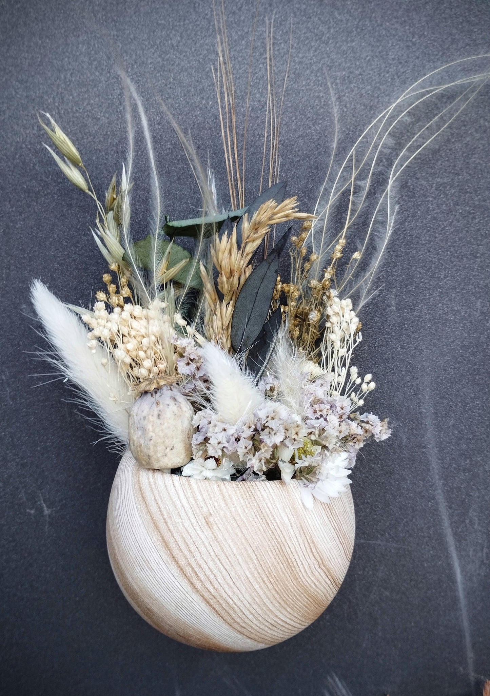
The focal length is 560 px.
Prompt: the oat seed pod seen at x=61, y=141, width
Answer in mm. Return JSON.
Response: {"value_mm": 6}

Prompt: width of the white bunny tail grass seen at x=83, y=363 in mm? Return JSON.
Response: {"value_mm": 17}

Prompt: Can you see whether the oat seed pod seen at x=61, y=141 or the round wooden pot is farther from the camera? Return JSON.
Response: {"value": "oat seed pod"}

Prompt: Report the longest visible dimension of the small white dried flower cluster seen at x=287, y=440. Answer in mm. Return JSON.
Response: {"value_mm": 64}

Prompt: How long is the round wooden pot in mm? Return JSON.
Response: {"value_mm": 77}

